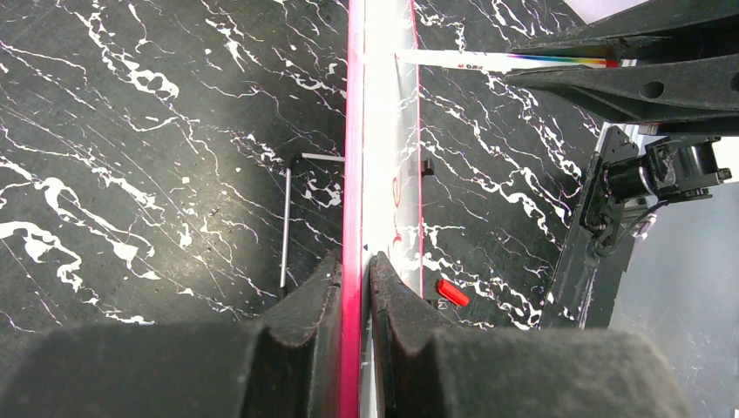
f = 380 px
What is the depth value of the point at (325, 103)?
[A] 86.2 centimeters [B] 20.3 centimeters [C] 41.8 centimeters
[C] 41.8 centimeters
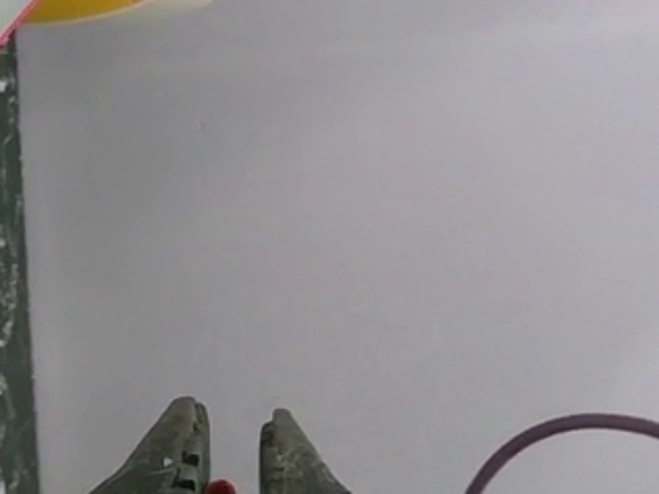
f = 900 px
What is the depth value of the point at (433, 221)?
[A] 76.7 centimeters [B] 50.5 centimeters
[A] 76.7 centimeters
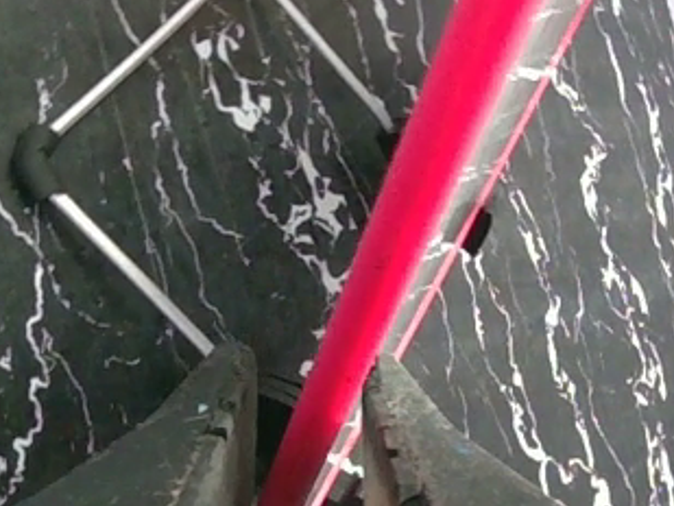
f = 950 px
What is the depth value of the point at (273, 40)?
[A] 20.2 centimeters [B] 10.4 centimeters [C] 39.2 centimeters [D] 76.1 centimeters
[C] 39.2 centimeters
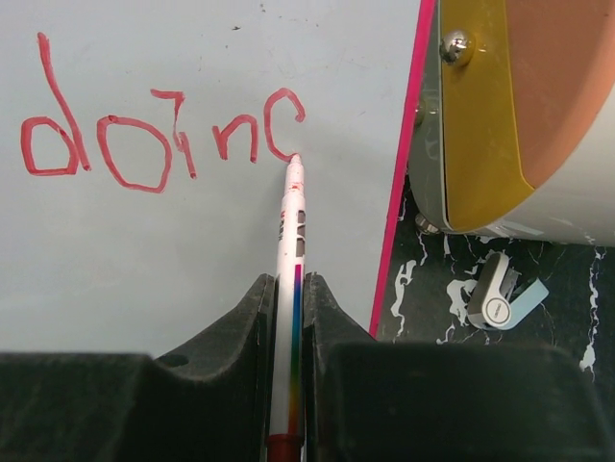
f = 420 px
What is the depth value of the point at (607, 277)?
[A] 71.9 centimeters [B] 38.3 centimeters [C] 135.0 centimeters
[B] 38.3 centimeters
